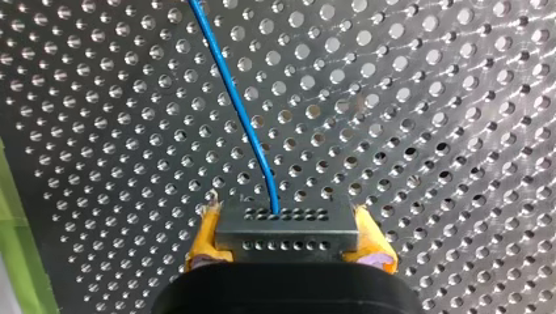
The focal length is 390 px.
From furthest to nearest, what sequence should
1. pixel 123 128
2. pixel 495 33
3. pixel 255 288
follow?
pixel 123 128 → pixel 495 33 → pixel 255 288

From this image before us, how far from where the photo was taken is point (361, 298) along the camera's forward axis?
8.0 cm

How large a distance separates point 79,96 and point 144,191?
86 mm

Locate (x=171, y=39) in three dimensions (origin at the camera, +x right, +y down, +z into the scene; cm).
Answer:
(-7.5, -8.8, 27.2)

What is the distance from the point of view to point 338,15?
25.0 cm

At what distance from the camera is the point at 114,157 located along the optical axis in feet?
1.012

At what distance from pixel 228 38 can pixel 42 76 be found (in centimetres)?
14.9

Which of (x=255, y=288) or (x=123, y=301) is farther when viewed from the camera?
(x=123, y=301)

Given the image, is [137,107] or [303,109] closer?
[303,109]

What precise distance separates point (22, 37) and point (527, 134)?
357mm

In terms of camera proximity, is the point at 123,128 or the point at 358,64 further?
the point at 123,128

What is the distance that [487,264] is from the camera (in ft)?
0.935

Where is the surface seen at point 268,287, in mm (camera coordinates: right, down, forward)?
(-2, 25, 81)

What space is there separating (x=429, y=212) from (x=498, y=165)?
54 millimetres

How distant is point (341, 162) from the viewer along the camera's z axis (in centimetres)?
27.9

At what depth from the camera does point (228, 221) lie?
0.116m

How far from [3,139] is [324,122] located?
0.260 metres

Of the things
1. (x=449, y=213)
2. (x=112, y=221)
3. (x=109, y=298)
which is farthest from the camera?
(x=109, y=298)

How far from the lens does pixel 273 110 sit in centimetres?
27.5

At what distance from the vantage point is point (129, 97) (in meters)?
0.291

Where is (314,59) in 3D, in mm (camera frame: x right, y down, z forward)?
(23, -72, 260)

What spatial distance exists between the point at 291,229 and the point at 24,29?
0.936 ft

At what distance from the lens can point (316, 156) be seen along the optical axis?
11.05 inches
